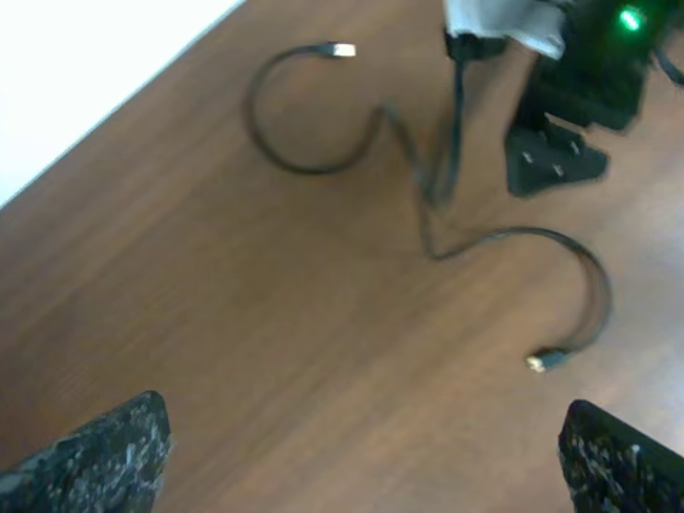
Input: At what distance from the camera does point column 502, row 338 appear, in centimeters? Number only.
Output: 43.5
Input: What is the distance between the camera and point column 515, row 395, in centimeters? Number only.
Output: 42.4
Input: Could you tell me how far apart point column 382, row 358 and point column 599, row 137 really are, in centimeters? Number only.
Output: 31.2
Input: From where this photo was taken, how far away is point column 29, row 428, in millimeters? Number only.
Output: 523
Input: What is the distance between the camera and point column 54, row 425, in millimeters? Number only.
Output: 517
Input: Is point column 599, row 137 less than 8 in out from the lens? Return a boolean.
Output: False
